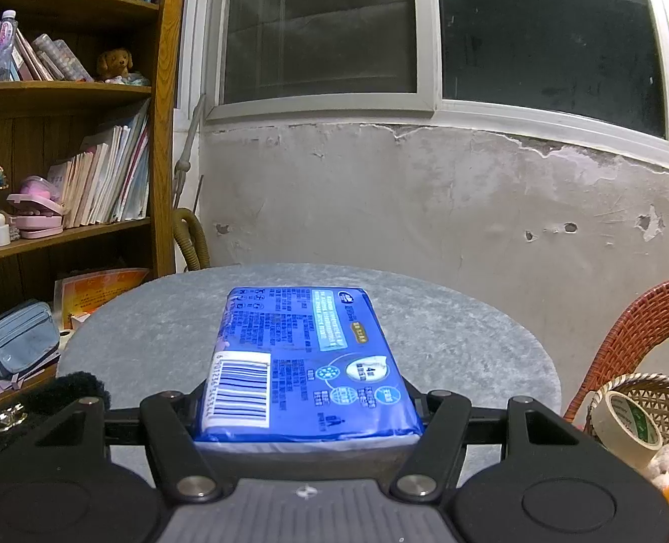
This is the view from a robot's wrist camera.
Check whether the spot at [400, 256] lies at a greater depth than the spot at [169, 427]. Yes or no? yes
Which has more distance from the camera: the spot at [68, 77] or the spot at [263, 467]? the spot at [68, 77]
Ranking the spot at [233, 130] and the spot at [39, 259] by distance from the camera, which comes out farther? the spot at [233, 130]
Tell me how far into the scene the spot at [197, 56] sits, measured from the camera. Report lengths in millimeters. 1179 mm
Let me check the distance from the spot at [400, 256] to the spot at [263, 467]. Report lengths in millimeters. 991 mm
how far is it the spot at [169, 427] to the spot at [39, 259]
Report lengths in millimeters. 1007 mm
